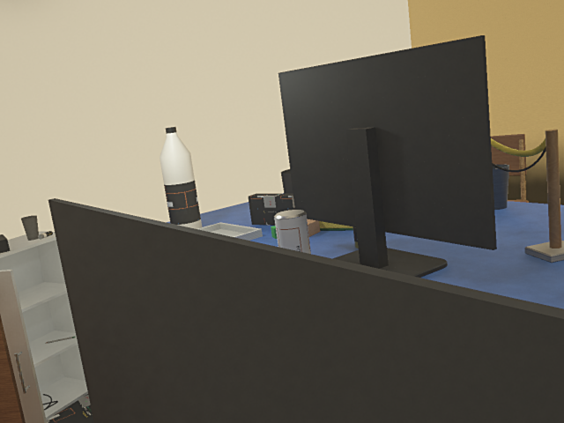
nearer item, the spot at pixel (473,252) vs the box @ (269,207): the spot at pixel (473,252)
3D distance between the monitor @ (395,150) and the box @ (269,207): 65 centimeters
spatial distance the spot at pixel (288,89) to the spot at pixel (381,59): 29 centimeters
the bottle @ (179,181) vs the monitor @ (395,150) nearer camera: the monitor
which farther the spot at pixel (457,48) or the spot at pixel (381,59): the spot at pixel (381,59)
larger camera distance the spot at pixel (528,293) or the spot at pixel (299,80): the spot at pixel (299,80)
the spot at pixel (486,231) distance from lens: 94 centimeters
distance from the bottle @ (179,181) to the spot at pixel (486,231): 93 centimeters
